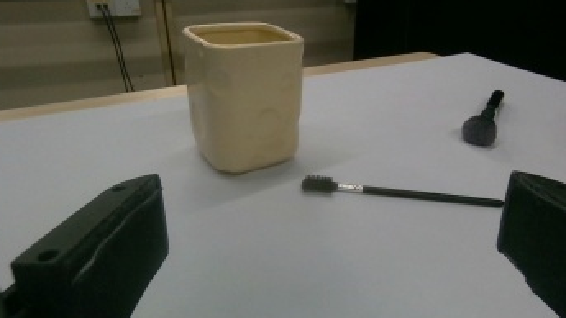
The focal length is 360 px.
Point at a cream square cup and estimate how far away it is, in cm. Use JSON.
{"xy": [245, 94], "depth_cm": 26.5}
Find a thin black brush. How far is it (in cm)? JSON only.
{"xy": [401, 190], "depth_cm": 29.0}
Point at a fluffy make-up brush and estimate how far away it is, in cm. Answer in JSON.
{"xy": [481, 120], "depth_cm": 36.9}
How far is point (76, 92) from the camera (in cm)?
130.3
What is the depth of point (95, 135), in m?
0.355
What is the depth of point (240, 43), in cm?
32.4
